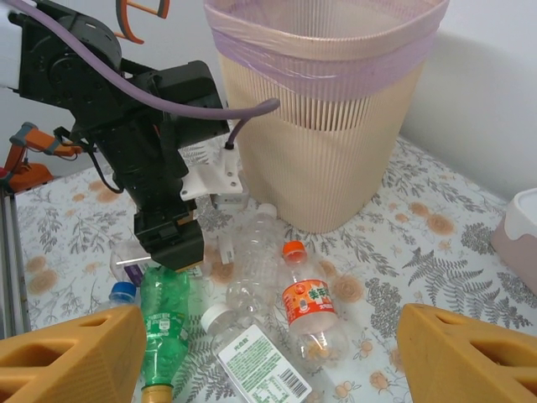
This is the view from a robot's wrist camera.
- The cap at (x=221, y=308): left or right of the hand? Answer in JSON.
- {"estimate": "left"}
- In end-effector terms, how much left/right and up/down until the tool tip points at the beige bin at (x=340, y=62) (centimeters)? No need to be exact. Answer in JSON. Use signs: + is right and down.
- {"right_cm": 6, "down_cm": -5}
- How far does the hand need to go straight ahead to be even with the cap at (x=221, y=308) (centimeters)? No need to be exact. Answer in JSON.
- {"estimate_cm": 23}
